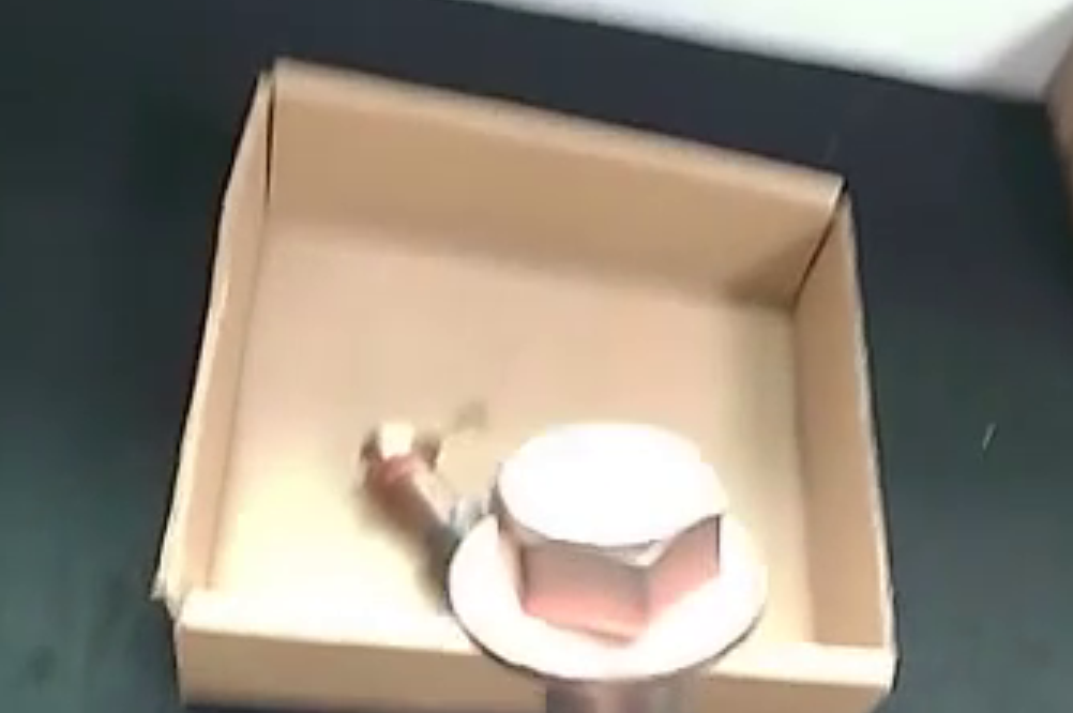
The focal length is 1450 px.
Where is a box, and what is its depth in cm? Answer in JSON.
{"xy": [435, 252], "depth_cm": 39.0}
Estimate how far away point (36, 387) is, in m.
0.34
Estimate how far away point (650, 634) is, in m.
0.10
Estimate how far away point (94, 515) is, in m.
0.32
